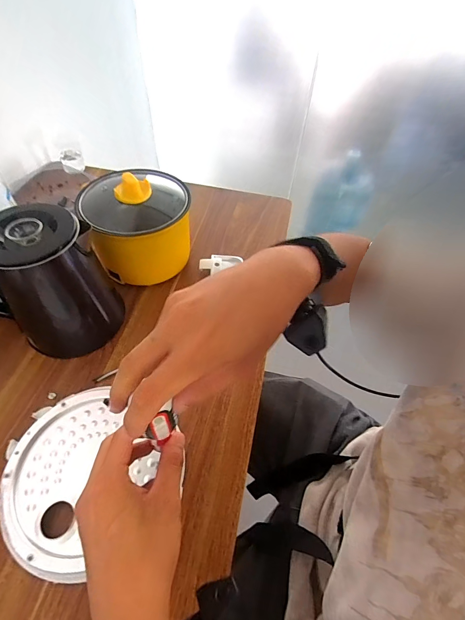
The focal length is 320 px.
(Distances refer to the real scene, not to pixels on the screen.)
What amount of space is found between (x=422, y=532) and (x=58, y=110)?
1.43 metres

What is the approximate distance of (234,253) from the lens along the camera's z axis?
62.5cm

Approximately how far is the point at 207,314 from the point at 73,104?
129.5 cm

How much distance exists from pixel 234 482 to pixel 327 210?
1329 millimetres

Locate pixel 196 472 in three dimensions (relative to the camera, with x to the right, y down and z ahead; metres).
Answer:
(-0.043, 0.195, 0.382)

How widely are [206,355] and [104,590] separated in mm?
156

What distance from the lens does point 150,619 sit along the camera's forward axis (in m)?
0.19

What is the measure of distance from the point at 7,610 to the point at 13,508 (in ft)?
0.28

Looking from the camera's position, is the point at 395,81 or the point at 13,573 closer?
the point at 13,573

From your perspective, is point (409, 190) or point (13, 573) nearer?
point (13, 573)

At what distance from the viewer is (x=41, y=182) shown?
2.405 feet

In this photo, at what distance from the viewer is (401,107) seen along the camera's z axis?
1072 millimetres

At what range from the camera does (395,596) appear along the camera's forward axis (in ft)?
0.83

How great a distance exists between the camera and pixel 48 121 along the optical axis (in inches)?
42.93

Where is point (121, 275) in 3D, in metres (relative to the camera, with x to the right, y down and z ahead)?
(-0.186, -0.058, 0.532)

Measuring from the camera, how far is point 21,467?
0.36 meters

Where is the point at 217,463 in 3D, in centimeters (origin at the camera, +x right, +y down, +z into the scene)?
(-1.9, 18.8, 39.0)

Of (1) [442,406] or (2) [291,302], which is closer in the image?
(2) [291,302]

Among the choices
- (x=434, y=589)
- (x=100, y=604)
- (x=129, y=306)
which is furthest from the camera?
(x=129, y=306)

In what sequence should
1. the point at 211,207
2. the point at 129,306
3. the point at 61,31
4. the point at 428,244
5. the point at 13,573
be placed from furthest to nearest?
the point at 428,244 > the point at 61,31 > the point at 211,207 > the point at 129,306 > the point at 13,573

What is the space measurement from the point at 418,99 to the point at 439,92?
5.9cm

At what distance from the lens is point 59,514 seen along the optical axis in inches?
13.34

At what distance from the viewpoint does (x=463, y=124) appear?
43.47 inches
